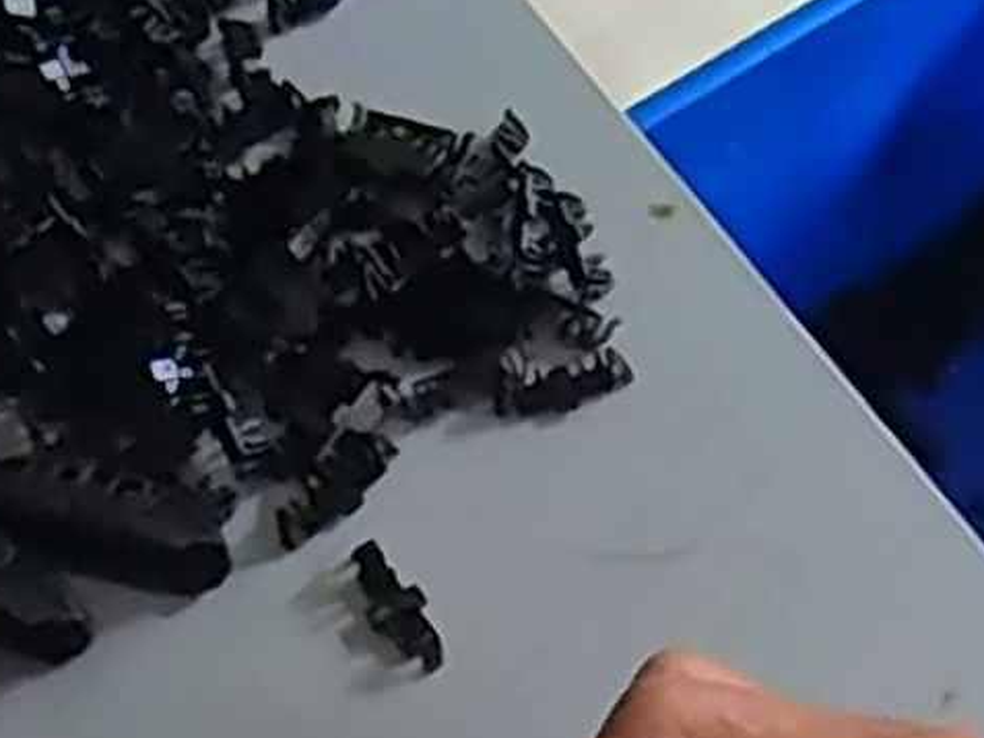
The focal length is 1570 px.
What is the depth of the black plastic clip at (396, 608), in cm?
37.4
